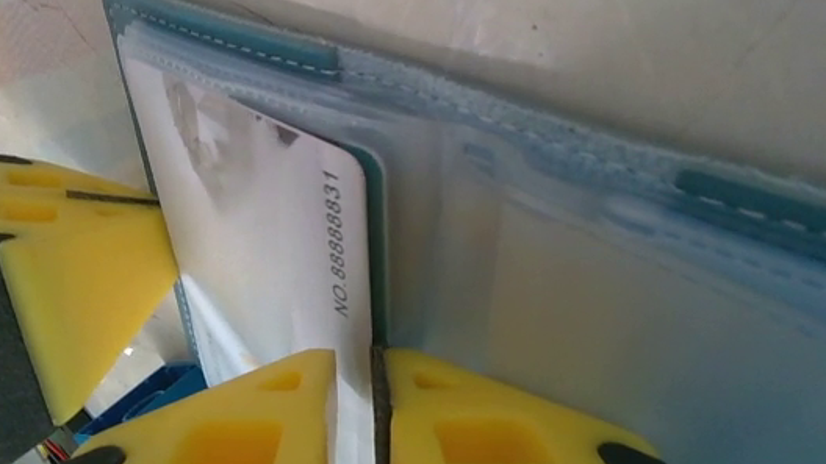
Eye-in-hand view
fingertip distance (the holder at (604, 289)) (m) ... 0.04
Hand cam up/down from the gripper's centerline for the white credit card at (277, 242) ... up
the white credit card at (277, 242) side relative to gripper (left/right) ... left
